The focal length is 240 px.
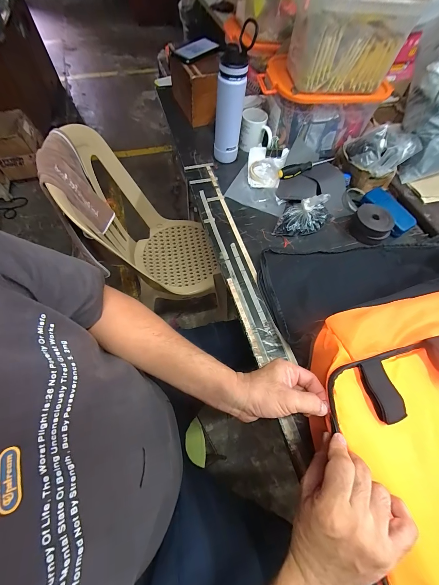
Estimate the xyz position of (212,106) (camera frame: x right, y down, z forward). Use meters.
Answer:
(-0.024, -0.617, 0.806)

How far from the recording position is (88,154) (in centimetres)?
74.9

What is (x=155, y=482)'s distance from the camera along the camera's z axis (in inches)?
10.59

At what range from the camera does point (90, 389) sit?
0.798 feet

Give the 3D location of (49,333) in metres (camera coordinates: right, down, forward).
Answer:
(-0.161, 0.039, 0.231)

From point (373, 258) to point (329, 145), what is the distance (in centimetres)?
42.2

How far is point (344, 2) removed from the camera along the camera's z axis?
49.4 centimetres

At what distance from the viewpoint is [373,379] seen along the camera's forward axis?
1.118ft

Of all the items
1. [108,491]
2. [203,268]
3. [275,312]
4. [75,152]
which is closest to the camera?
[108,491]

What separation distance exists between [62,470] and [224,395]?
0.182 m

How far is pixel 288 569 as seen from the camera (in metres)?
0.253

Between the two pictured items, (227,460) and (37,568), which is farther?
(227,460)

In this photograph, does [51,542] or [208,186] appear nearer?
[51,542]

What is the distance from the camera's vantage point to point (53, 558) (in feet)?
0.536

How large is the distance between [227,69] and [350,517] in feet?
2.676

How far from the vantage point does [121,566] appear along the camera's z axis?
0.211m

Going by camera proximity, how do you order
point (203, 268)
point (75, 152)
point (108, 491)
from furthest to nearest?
point (203, 268) > point (75, 152) > point (108, 491)

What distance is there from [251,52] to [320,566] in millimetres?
1076

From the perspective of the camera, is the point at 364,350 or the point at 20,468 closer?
the point at 20,468

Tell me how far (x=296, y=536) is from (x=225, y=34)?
1.128 meters

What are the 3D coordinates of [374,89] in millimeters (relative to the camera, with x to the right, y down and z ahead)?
(418, -547, 657)

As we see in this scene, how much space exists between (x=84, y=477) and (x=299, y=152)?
91.7 cm

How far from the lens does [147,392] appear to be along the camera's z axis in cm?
34.0
